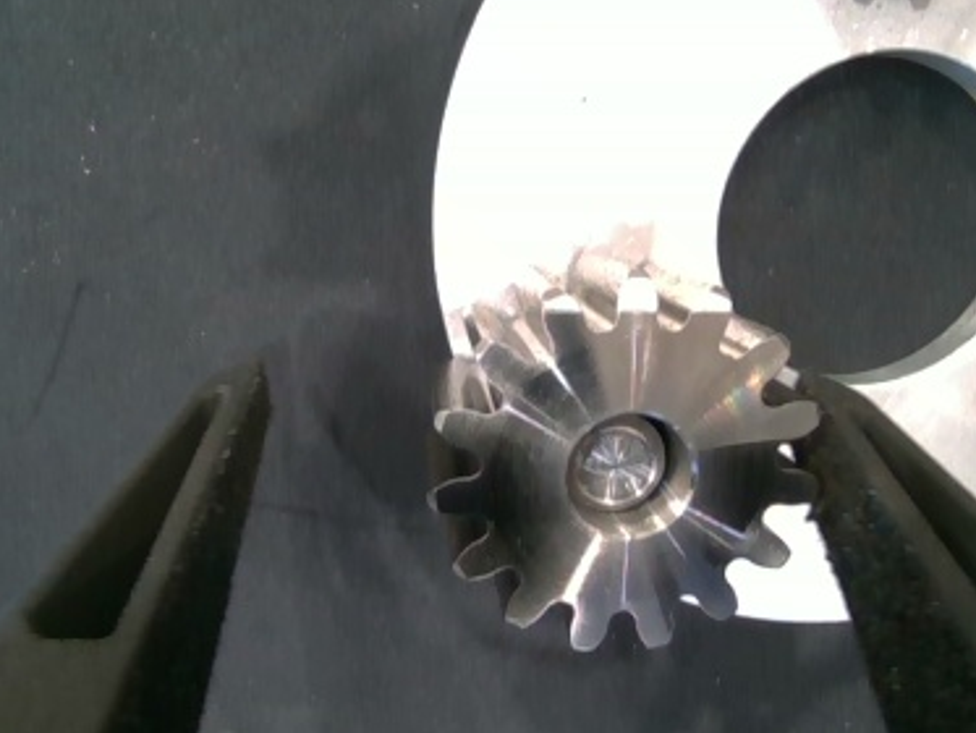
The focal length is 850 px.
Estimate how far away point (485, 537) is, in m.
0.111
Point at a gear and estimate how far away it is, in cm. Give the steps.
Position in the image: (618, 430)
Edge pixels: (441, 409), (768, 502)
Span in pixels = √((768 − 441)² + (502 − 409)²) = 340 px
True span ≈ 4.4 cm
Distance = focal length × true span / span in pixels = 850 × 4.4 / 340 = 11.0 cm
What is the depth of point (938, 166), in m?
0.138
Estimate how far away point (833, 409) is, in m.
0.110
